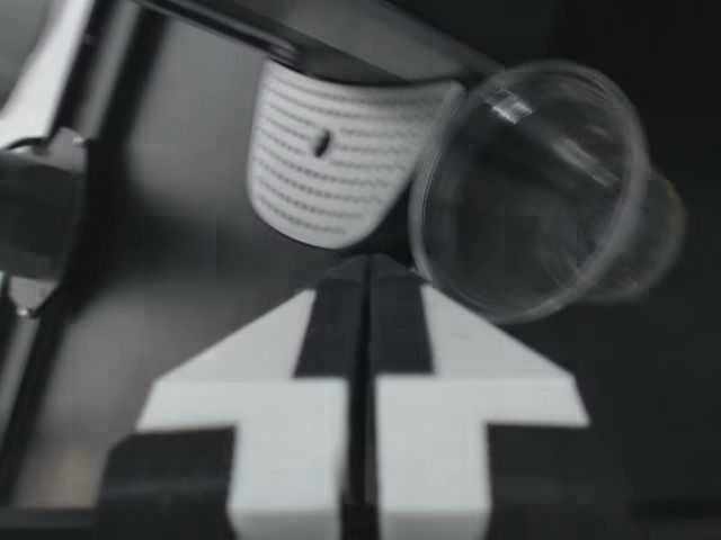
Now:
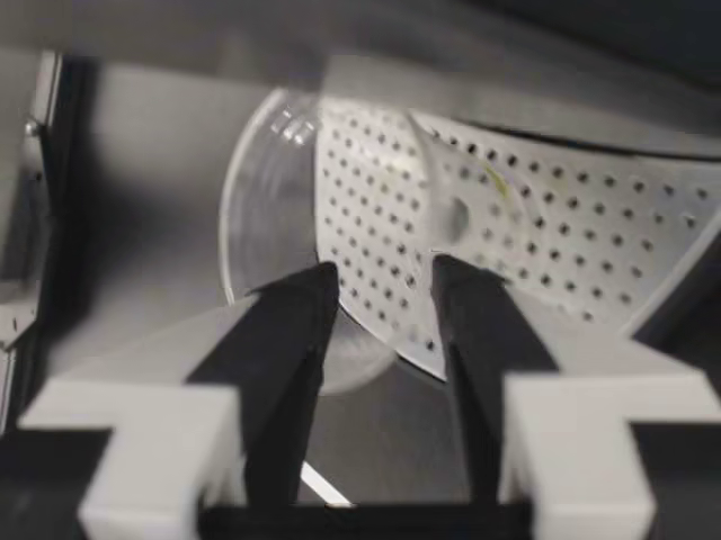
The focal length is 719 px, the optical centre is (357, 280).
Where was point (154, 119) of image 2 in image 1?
[166, 130]
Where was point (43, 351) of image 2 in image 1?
[61, 325]
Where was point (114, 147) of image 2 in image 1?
[136, 155]
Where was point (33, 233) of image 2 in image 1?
[67, 219]
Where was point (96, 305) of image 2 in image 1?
[105, 273]
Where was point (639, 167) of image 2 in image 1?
[409, 91]
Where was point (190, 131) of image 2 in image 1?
[189, 134]
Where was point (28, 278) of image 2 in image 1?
[57, 257]
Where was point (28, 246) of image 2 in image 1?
[62, 230]
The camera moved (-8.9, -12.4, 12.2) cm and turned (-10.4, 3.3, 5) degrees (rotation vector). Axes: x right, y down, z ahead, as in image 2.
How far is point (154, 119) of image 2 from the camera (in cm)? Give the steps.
Same point in image 1: (166, 130)
Lens distortion: small
With the camera's turn undone = (166, 130) rotated by (10.4, -3.3, -5) degrees = (90, 4)
Shift in y = 4 − 119 = -115 px
Pixels from centre = 4 − 280 = -276 px
Depth = (focal length × move down − pixels from centre × move ahead) / shift = (719 × (-12.4) − (-276) × 12.2) / (-115) = (-8915.6 − (-3367.2)) / (-115) = -5548.4 / (-115) = 48.2 cm
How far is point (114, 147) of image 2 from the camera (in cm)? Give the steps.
Same point in image 1: (136, 155)
Lens distortion: small
With the camera's turn undone = (136, 155) rotated by (10.4, -3.3, -5) degrees = (61, 34)
Shift in y = 34 − 147 = -113 px
Pixels from centre = 34 − 280 = -246 px
Depth = (focal length × move down − pixels from centre × move ahead) / shift = (719 × (-12.4) − (-246) × 12.2) / (-113) = (-8915.6 − (-3001.2)) / (-113) = -5914.4 / (-113) = 52.3 cm
